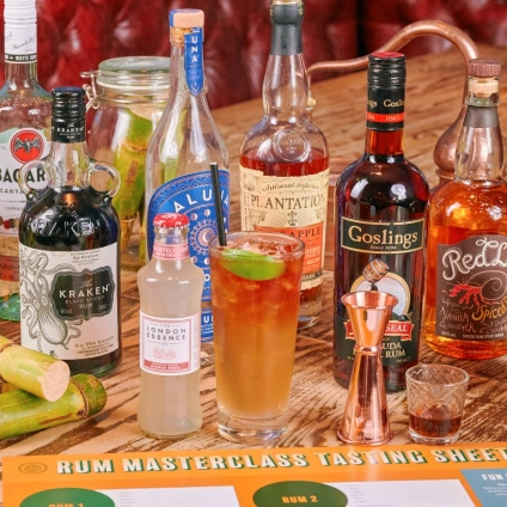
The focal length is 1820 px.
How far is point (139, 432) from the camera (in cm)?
158.4
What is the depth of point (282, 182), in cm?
173.5
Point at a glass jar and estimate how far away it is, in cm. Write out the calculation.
Position in the image: (127, 135)
Endpoints: (127, 56), (127, 267)
Size in the image = 267 − 56 = 211 px
Real size ≈ 22.4 cm
Depth = focal length × real size ÷ size in the image = 1820 × 22.4 ÷ 211 = 193.2 cm
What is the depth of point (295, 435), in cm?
157.3
